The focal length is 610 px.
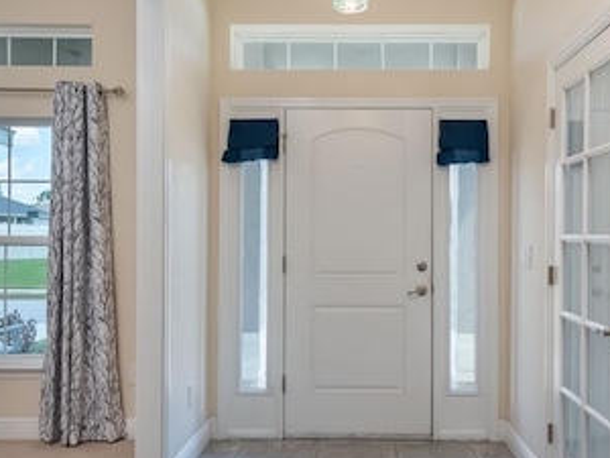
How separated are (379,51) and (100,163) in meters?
1.81

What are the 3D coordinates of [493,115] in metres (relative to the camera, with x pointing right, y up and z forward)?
(1.14, 0.69, 3.59)

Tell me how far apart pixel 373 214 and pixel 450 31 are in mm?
1230

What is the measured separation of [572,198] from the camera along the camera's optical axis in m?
2.53

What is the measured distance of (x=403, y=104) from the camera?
143 inches

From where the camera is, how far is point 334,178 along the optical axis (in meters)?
3.67

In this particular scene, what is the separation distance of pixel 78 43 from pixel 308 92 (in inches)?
58.2

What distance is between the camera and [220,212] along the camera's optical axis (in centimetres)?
369

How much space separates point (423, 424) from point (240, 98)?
7.38 ft

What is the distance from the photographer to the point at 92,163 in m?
3.68

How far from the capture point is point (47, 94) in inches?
150

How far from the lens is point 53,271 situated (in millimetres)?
3696

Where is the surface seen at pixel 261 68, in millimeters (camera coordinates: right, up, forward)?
(-258, 997, 3778)

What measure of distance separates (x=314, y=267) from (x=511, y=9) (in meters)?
1.96

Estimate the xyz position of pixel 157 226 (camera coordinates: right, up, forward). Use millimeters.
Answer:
(-657, 12, 2816)

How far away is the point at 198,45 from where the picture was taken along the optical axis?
3449mm

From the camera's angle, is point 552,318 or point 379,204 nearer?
point 552,318

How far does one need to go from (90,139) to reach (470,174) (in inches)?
89.9

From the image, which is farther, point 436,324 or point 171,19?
point 436,324

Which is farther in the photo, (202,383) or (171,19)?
(202,383)

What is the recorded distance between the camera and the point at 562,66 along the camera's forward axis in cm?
263
